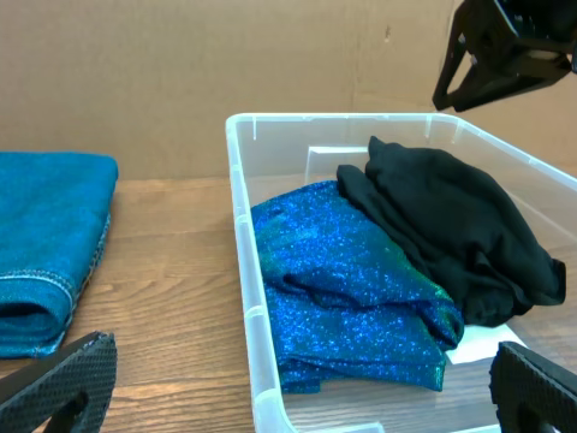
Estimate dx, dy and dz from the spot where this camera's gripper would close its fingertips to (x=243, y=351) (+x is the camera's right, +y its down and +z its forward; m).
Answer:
(-0.038, 0.074, 0.218)

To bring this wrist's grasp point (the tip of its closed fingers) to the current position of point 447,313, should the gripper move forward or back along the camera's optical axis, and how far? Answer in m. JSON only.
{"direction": "forward", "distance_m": 0.184}

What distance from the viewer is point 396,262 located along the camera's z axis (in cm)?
29.8

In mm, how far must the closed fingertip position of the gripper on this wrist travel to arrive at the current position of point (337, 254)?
211

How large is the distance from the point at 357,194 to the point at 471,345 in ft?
0.565

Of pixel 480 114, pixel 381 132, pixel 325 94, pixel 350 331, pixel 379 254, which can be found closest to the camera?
pixel 350 331

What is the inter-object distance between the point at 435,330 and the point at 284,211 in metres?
0.171

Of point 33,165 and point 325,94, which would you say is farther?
point 325,94

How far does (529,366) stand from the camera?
78 mm

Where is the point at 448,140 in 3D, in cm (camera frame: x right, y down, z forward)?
(19.0, -9.0, 45.4)

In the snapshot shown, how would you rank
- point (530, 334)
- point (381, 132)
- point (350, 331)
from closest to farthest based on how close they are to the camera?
1. point (350, 331)
2. point (530, 334)
3. point (381, 132)

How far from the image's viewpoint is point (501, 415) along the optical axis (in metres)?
0.088

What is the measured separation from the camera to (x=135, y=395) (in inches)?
10.90

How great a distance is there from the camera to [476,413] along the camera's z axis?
269 mm

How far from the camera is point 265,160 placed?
0.444m

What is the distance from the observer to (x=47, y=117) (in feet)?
1.752

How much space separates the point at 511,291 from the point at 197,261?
29.7 cm

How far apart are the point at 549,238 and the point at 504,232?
0.063 metres

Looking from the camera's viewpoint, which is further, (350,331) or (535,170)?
(535,170)

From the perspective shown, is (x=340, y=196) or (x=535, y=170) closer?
(x=535, y=170)

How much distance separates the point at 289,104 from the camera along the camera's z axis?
58.6 cm

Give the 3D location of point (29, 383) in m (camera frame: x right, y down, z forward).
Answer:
(-0.045, 0.029, 0.069)

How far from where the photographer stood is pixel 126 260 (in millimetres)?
417

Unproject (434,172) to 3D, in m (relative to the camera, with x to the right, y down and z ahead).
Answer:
(0.139, -0.042, 0.366)

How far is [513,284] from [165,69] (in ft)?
1.591

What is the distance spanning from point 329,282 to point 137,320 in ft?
0.572

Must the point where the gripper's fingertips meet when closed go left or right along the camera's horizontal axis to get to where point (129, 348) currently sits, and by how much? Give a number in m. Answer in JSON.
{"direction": "left", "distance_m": 0.129}
